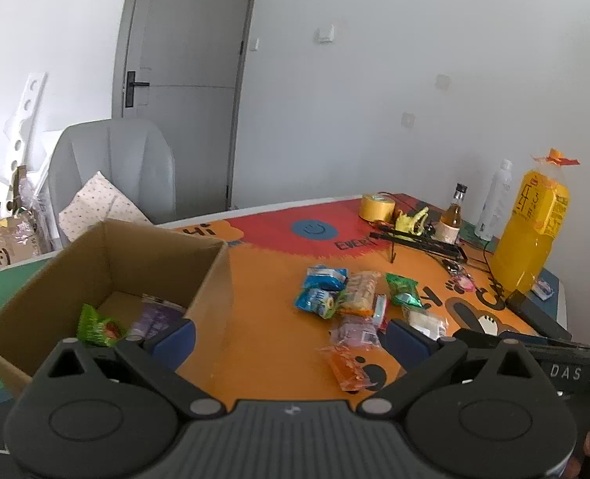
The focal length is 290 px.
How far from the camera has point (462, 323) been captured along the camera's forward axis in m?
0.370

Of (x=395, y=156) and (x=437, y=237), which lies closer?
(x=437, y=237)

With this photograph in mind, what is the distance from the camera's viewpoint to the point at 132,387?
58 millimetres

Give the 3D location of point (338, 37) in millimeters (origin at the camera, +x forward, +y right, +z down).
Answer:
(1108, 205, -941)

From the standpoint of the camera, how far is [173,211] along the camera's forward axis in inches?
38.72

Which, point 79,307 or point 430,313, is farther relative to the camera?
point 430,313

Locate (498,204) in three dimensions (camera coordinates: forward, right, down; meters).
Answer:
(0.653, 0.555, -0.103)

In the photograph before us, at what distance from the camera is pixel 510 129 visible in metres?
0.665

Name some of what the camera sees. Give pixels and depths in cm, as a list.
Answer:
- orange mat (271, 303): 36.5 cm

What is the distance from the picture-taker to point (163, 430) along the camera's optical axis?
46 mm

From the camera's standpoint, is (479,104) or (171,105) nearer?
(479,104)

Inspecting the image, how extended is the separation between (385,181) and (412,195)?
5.31 inches

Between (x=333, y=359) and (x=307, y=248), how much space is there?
25.7 cm

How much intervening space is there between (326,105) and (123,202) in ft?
3.203

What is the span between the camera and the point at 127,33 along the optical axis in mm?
1210

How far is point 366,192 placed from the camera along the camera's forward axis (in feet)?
3.906

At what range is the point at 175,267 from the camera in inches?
11.60
